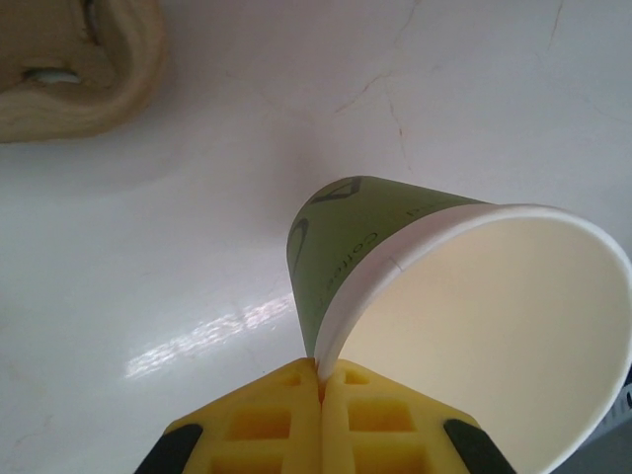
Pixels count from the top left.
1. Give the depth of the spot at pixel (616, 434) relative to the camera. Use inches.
13.9 in
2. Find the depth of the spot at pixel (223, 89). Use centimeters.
20.6 cm
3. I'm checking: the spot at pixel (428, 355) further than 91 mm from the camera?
yes
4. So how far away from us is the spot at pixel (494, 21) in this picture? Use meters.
0.244 m
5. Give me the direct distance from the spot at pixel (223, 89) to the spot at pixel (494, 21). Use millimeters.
176 mm
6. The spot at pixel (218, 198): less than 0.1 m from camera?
no
